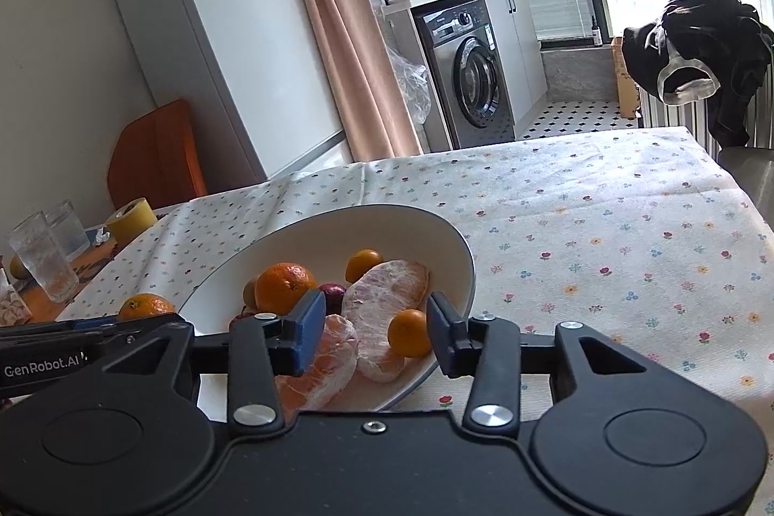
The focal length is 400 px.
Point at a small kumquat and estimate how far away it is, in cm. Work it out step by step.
Position in the image: (408, 332)
Opposite edges: (403, 310), (412, 358)
Size in pixels = sqrt((412 - 403)^2 + (358 - 310)^2) = 49 px
True size: about 2.5 cm
Distance = focal length * true size / size in pixels = 400 * 2.5 / 49 = 20.4 cm
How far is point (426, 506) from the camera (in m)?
0.039
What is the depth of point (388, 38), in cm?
136.6
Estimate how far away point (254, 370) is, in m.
0.070
